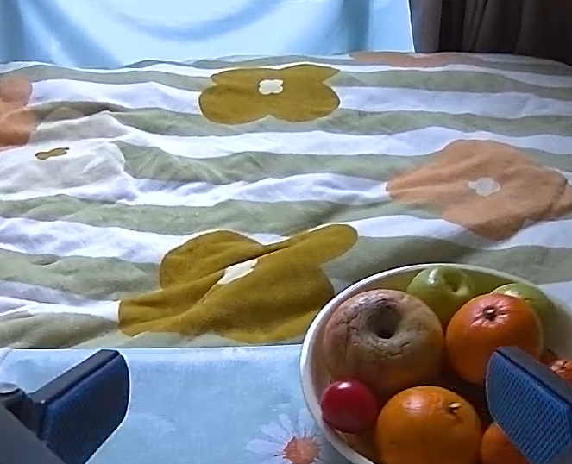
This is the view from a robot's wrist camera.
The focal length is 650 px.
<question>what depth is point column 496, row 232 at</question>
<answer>About 83.7 cm.</answer>
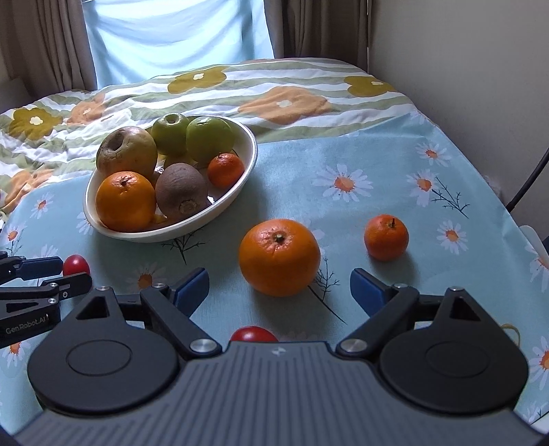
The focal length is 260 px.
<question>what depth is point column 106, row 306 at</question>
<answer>About 7.0 cm.</answer>
